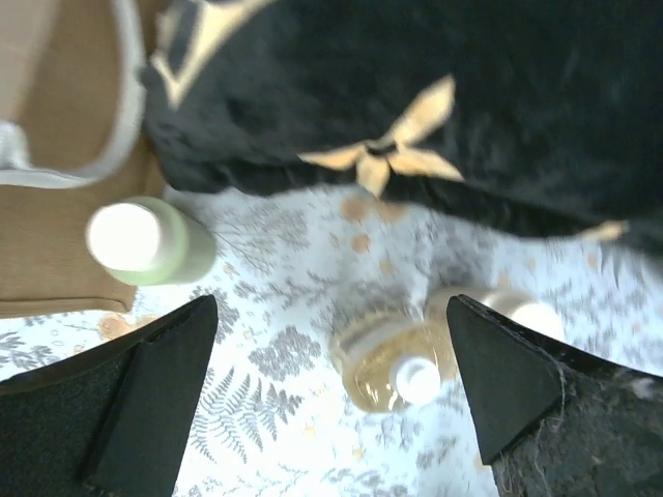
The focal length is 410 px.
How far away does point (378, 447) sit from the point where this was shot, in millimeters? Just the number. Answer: 435
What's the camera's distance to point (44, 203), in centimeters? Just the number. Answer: 27.5
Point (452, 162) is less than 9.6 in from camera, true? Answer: Nope
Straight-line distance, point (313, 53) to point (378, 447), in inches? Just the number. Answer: 15.2
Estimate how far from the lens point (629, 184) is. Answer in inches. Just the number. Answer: 12.3
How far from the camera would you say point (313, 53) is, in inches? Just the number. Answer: 10.2
